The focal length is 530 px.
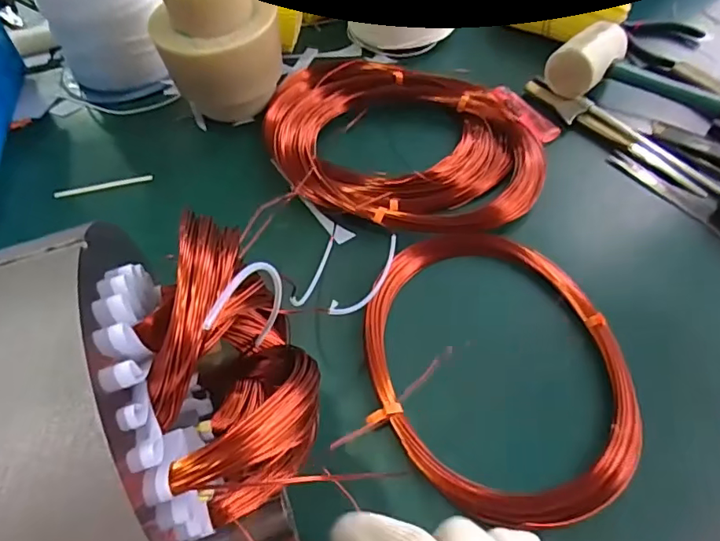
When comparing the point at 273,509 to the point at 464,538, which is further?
the point at 273,509

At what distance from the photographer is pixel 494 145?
0.466 meters

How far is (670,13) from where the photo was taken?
59.0cm

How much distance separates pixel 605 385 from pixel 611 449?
44 mm

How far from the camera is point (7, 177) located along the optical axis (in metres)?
0.487

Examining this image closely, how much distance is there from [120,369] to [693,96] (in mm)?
497

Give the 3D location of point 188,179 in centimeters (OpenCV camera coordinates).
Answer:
(-15.7, -8.3, 48.2)

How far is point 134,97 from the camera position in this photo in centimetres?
55.1

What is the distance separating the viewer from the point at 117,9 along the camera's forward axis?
0.508 metres

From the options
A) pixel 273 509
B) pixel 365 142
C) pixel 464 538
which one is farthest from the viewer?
pixel 365 142

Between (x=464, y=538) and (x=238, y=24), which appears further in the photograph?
(x=238, y=24)

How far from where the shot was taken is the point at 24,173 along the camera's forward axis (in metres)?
0.489

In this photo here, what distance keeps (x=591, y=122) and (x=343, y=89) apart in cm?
22.6

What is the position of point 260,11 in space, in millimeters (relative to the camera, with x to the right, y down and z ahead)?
(-89, -231, 470)

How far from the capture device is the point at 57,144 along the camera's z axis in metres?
0.519

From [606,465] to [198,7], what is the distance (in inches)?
18.40

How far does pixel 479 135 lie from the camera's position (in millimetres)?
470

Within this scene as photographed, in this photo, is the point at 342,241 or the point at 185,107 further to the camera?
the point at 185,107

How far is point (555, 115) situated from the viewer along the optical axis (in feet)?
1.589

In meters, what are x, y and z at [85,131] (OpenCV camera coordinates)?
(-0.277, -0.140, 0.532)

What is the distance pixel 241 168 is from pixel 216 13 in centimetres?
13.3

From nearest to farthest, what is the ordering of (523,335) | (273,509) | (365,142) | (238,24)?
1. (273,509)
2. (523,335)
3. (238,24)
4. (365,142)

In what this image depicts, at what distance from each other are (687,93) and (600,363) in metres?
0.273
